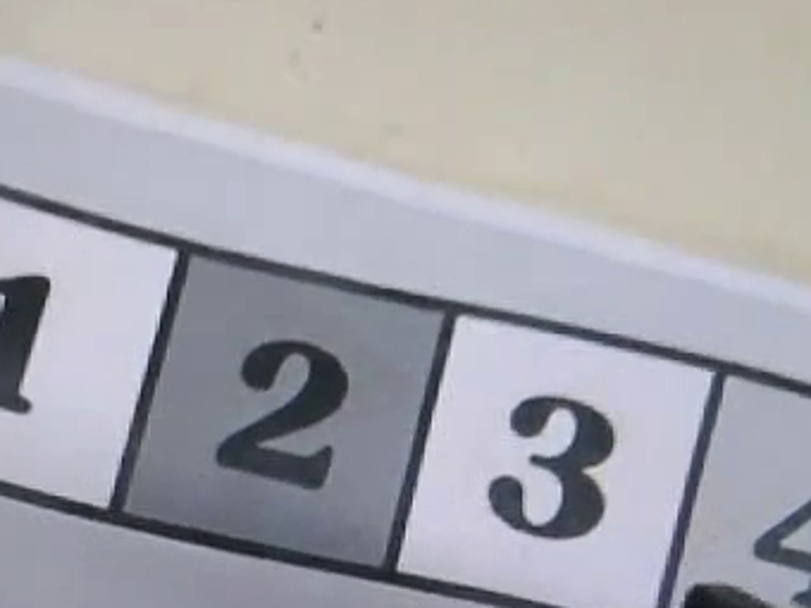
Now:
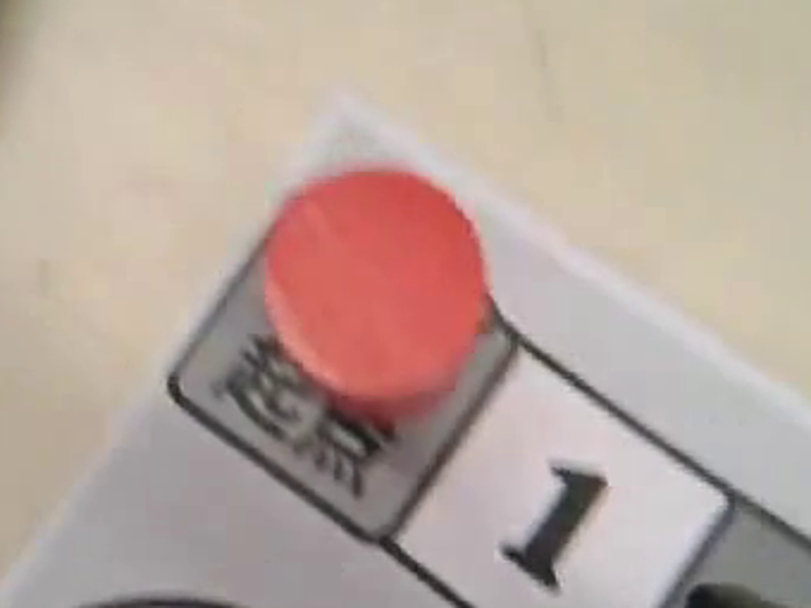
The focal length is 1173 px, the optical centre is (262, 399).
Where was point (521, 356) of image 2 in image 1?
out of view
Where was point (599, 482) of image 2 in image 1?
[41, 282]
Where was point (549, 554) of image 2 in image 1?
[11, 376]
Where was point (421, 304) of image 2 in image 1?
out of view
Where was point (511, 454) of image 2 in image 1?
out of view
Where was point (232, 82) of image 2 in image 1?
out of view
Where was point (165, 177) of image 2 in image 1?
out of view
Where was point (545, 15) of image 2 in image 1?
out of view
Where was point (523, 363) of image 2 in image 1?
out of view
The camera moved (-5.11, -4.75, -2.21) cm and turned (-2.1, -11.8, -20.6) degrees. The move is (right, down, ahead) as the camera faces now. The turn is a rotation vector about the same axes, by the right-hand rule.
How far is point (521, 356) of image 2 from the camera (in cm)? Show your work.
In image 1: out of view, so can't triangulate
Depth ≈ 22.5 cm
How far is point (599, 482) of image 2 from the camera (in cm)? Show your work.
In image 1: (41, 282)
Lens distortion: small
With the camera's turn undone = (41, 282) rotated by (2.1, 11.8, 20.6) degrees = (342, 214)
Disparity in y = 214 − 482 = -268 px
Pixels from centre = 214 − 399 = -185 px
Depth = (focal length × move down − pixels from centre × move ahead) ÷ disparity = (1173 × (-4.75) − (-185) × (-2.21)) ÷ (-268) = (-5571.75 − 408.85) ÷ (-268) = -5980.6 ÷ (-268) = 22.3 cm
